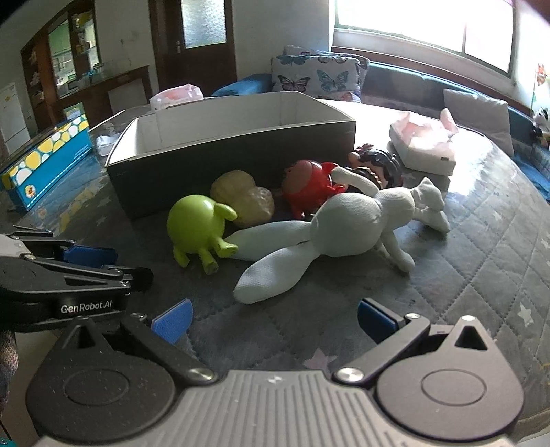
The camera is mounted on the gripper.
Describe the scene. A dark tabletop with pale star shapes holds a green toy, a white and grey soft-looking object, and some rounded red and tan items in front of a black container with a white top. Black mechanical parts with blue pads are in the foreground. Behind the table are a blue sofa with cushions, bright windows and dark wooden furniture.
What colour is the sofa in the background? Blue.
Depth reading at the spot seen at (347, 220)? 7.0 in
Looking at this photo, what's the depth of the spot at (405, 108)? 59.9 in
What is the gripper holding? Nothing.
Of the spot at (180, 227) and the spot at (207, 41), which has the smaller depth? The spot at (180, 227)
